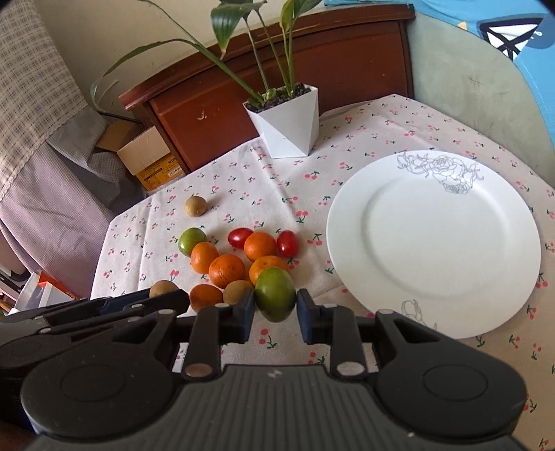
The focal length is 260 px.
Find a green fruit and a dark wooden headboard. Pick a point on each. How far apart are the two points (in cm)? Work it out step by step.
Green fruit: at (274, 290), depth ≈ 13.7 cm
Dark wooden headboard: at (353, 53), depth ≈ 33.0 cm
Gap in the image plane ≈ 34.6 cm
Depth gap = 33.0 - 13.7 = 19.3 cm
Straight-line distance = √(gap in the image plane² + depth gap²) = √(34.6² + 19.3²) = 39.6 cm
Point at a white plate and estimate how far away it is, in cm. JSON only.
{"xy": [432, 238], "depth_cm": 19.1}
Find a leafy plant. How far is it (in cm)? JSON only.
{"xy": [226, 16], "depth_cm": 12.5}
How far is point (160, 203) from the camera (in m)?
0.38
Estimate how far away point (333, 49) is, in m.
0.32
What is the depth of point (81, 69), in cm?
50.3
